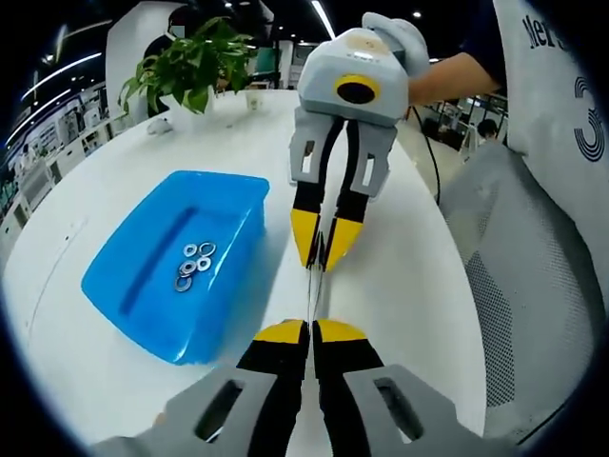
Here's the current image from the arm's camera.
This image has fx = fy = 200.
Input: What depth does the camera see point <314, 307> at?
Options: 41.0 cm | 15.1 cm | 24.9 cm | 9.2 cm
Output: 15.1 cm
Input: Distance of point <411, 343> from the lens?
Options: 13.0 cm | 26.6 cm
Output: 13.0 cm
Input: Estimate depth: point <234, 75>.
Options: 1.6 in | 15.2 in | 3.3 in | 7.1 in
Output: 15.2 in
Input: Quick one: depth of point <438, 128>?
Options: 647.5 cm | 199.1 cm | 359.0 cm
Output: 359.0 cm
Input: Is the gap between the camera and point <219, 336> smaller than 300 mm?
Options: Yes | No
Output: Yes
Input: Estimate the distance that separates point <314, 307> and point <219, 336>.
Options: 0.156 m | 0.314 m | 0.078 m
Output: 0.078 m
